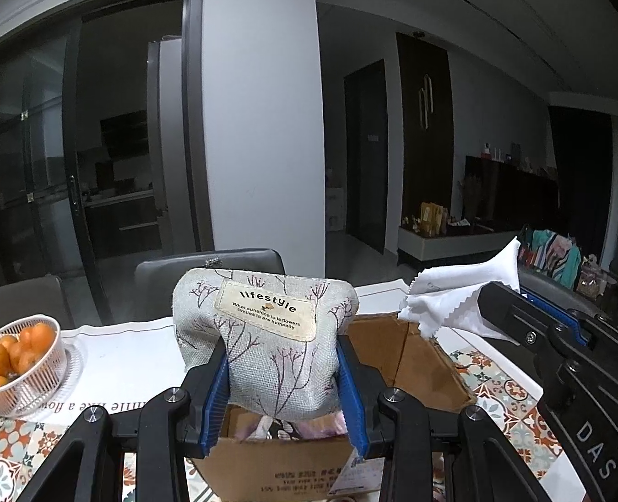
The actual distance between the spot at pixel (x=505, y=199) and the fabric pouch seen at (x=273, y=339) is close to one hundred forty-three inches.
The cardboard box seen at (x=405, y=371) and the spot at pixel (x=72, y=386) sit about twenty-one inches from each other.
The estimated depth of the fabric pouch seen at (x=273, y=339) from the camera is four inches.
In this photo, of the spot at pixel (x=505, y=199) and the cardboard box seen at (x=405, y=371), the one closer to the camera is the cardboard box seen at (x=405, y=371).
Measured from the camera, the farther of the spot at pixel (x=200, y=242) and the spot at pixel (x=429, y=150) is the spot at pixel (x=429, y=150).
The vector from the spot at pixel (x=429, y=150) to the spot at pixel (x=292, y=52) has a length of seventy inches.
